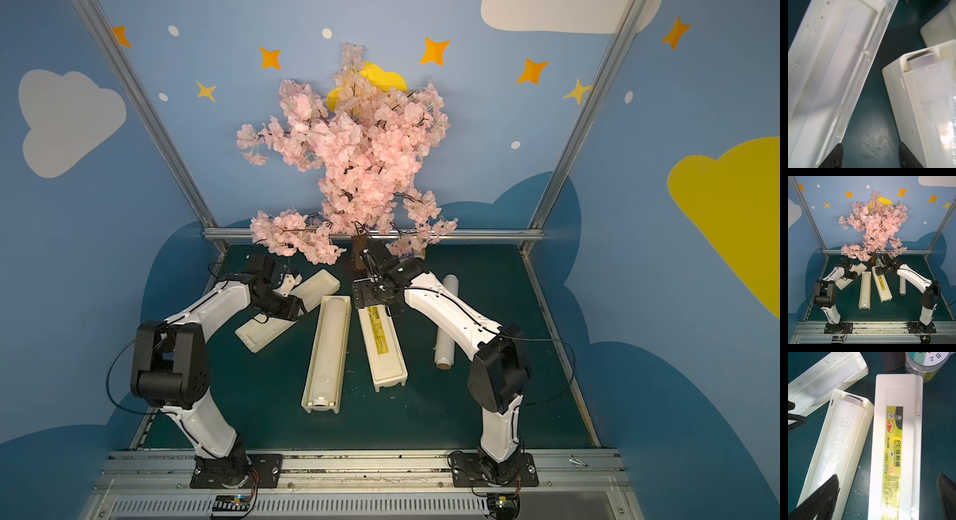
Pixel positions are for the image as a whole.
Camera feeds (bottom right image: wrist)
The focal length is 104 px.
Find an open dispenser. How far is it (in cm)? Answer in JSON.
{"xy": [861, 431], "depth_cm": 23.6}
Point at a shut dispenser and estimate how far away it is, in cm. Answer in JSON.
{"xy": [879, 431], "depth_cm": 18.4}
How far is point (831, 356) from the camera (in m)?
0.289
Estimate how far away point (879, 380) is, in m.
0.190
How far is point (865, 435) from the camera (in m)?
0.267
